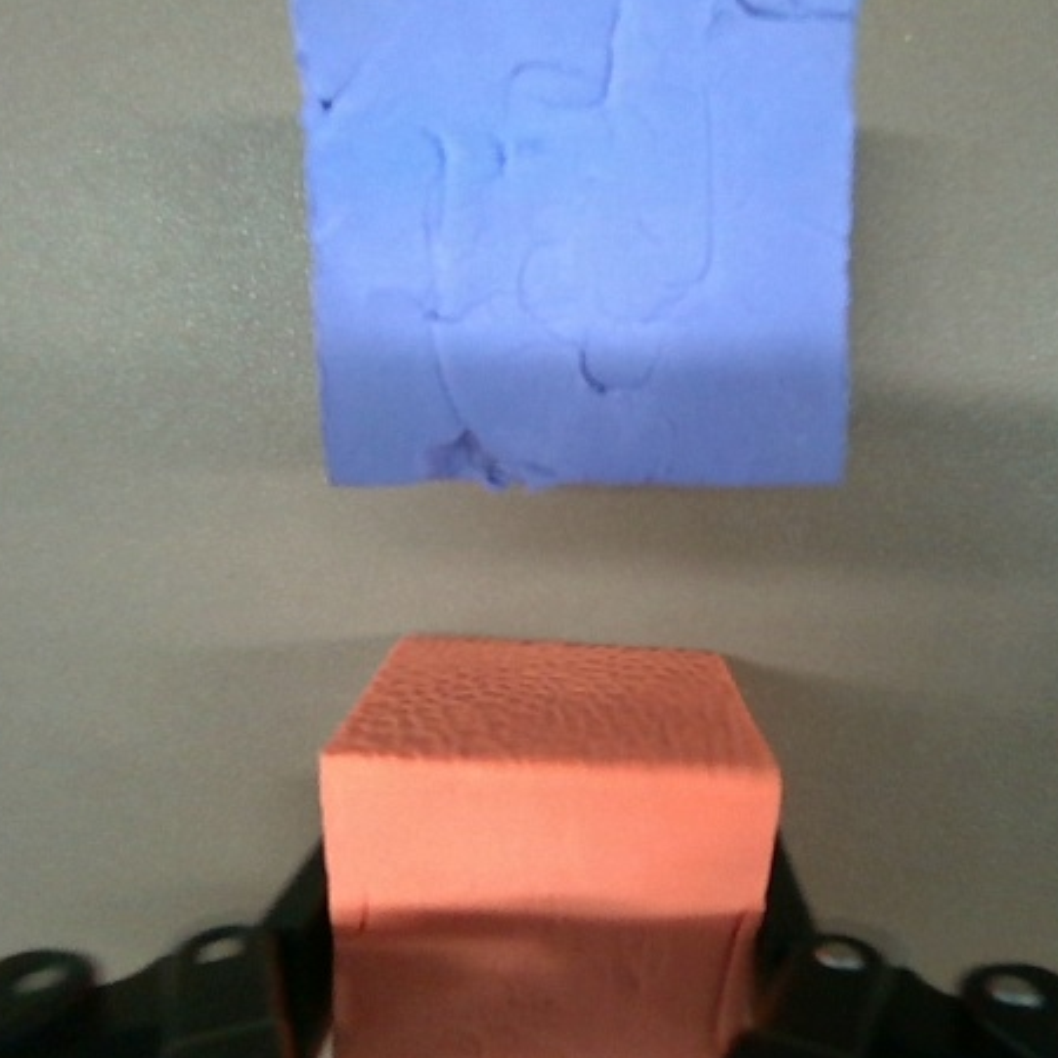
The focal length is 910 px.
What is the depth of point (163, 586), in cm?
17.1
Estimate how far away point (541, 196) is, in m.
0.100
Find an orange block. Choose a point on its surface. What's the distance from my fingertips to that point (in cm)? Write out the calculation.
Where the fingertips would meet: pixel (554, 897), depth: about 16.4 cm
Orange block: pixel (548, 814), depth: about 11.6 cm
Forward = object depth - fingertip depth = 11.6 - 16.4 = -4.8 cm
Right of the fingertips: about 0.2 cm
Down from the fingertips: about -2.9 cm
Total distance = sqrt(forward^2 + right^2 + down^2) = sqrt((-4.8)^2 + 0.2^2 + (-2.9)^2) = 5.6 cm
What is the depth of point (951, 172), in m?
0.155
